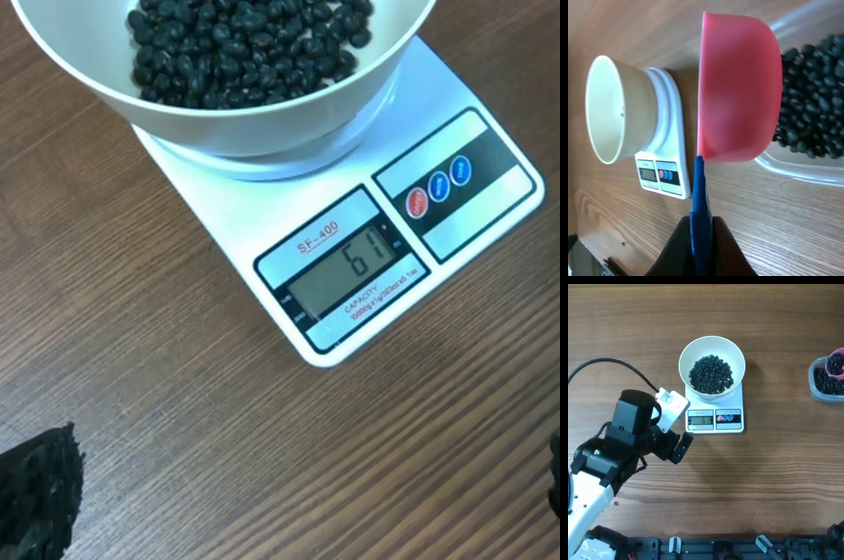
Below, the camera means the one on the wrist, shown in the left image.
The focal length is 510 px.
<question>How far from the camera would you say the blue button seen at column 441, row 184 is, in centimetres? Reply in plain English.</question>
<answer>The blue button seen at column 441, row 184 sits 24.5 centimetres from the camera.</answer>
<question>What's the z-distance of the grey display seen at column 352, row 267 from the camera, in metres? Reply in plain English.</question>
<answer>The range from the camera to the grey display seen at column 352, row 267 is 0.240 metres.</answer>
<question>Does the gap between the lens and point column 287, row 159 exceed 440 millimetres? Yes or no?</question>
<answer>No</answer>
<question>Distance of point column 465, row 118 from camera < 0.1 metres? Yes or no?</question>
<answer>No</answer>
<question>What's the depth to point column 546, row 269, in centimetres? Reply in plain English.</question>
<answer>From the lens, point column 546, row 269 is about 25.2 centimetres away.</answer>
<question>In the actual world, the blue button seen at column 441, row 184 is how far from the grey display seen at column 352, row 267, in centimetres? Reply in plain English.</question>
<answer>The Euclidean distance from the blue button seen at column 441, row 184 to the grey display seen at column 352, row 267 measures 6.2 centimetres.</answer>
